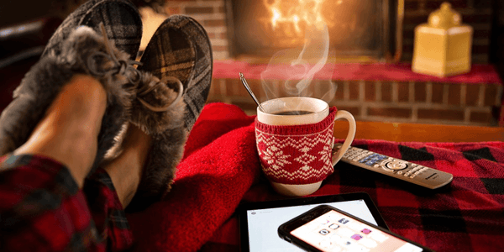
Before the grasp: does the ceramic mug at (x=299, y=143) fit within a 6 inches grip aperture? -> Yes.
